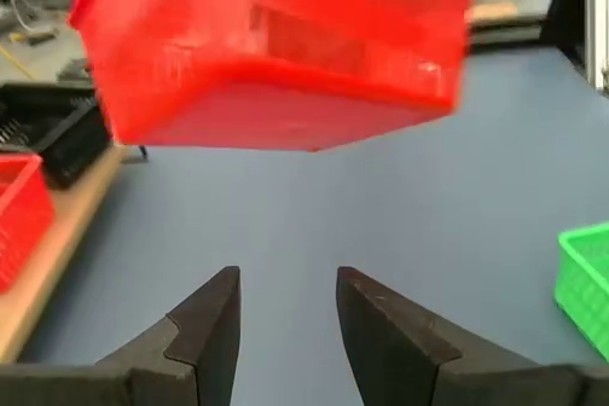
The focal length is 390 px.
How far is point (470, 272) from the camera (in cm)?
30.5
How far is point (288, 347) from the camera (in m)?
0.28
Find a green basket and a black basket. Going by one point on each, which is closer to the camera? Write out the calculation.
Green basket: at (596, 273), depth ≈ 22.8 cm
Black basket: at (38, 119), depth ≈ 44.0 cm
Compare the depths: 22.8 < 44.0
Answer: green basket
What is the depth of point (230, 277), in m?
0.10
